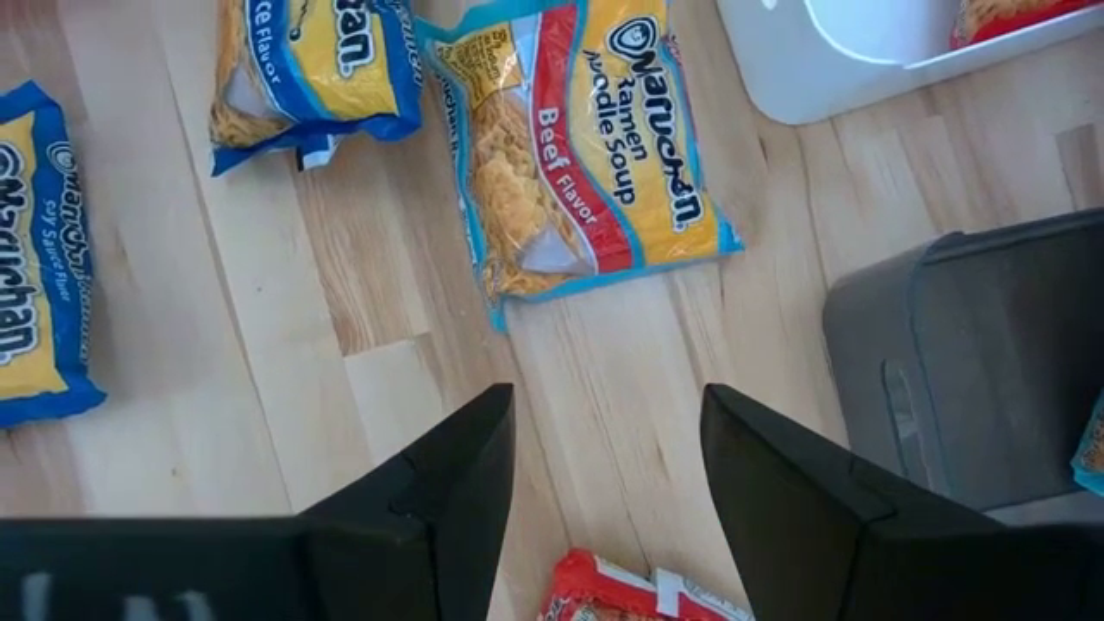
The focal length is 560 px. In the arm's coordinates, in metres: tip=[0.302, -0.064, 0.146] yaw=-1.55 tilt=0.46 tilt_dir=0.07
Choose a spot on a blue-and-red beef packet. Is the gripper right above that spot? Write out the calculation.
Blue-and-red beef packet: pixel (578, 147)
Where the gripper would land: (594, 385)
Offset right in the picture ≈ -0.007 m
Offset up in the picture ≈ 0.097 m
Picture right, in the arm's axes = (cos(yaw), sin(yaw)) = (cos(-1.55), sin(-1.55)) = (0.021, -1.000)
Picture up, in the arm's axes = (-sin(yaw), cos(yaw)) = (1.000, 0.021)
Move = offset right × picture right + offset up × picture up = -0.007 × (0.021, -1.000) + 0.097 × (1.000, 0.021) = (0.097, 0.009) m
Target = tip + move = (0.302, -0.064) + (0.097, 0.009) = (0.399, -0.055) m
Length of the move = √(0.097² + 0.009²) = 0.097 m
Lined up (within 0.02 m)? 0.097 ≥ 0.02, so no
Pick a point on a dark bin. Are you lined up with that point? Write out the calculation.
Dark bin: pixel (966, 361)
Where the gripper would land: (594, 385)
Offset right in the picture ≈ 0.172 m
Offset up in the picture ≈ 0.011 m
Picture right, in the arm's axes = (cos(yaw), sin(yaw)) = (cos(-1.55), sin(-1.55)) = (0.021, -1.000)
Picture up, in the arm's axes = (-sin(yaw), cos(yaw)) = (1.000, 0.021)
Move = offset right × picture right + offset up × picture up = 0.172 × (0.021, -1.000) + 0.011 × (1.000, 0.021) = (0.015, -0.172) m
Target = tip + move = (0.302, -0.064) + (0.015, -0.172) = (0.317, -0.236) m
Length of the move = √(0.015² + (-0.172)²) = 0.173 m
Lined up (within 0.02 m)? 0.173 ≥ 0.02, so no
